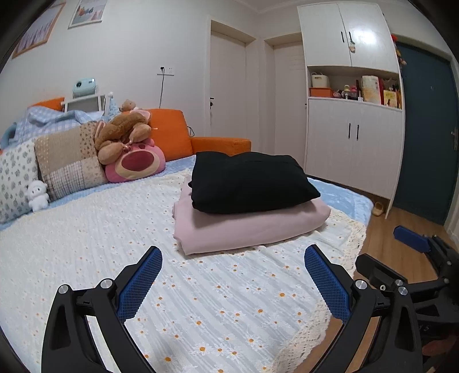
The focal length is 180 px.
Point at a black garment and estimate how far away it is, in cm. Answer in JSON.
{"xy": [249, 182], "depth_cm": 28.0}
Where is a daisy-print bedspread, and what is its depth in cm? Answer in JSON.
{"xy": [243, 310], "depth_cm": 18.5}
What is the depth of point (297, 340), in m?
0.14
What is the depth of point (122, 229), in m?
0.34
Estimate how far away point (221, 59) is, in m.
1.65
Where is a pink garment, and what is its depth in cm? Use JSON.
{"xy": [201, 232], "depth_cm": 27.5}
